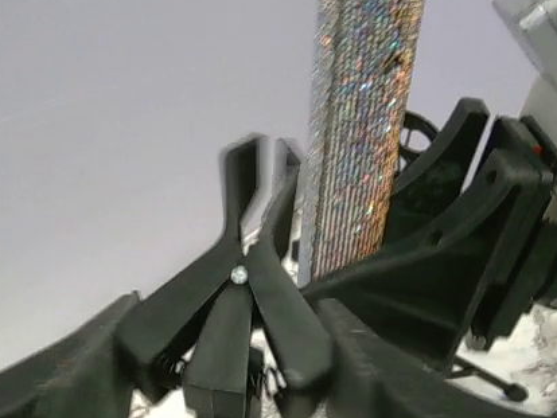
Find which of point (51, 54) and point (163, 362) lies farther from the camera.
point (51, 54)

Find which of point (14, 120) and point (471, 3) lies farther from the camera.
point (471, 3)

Find which of point (479, 191) and point (96, 335) lies farther from the camera.
point (479, 191)

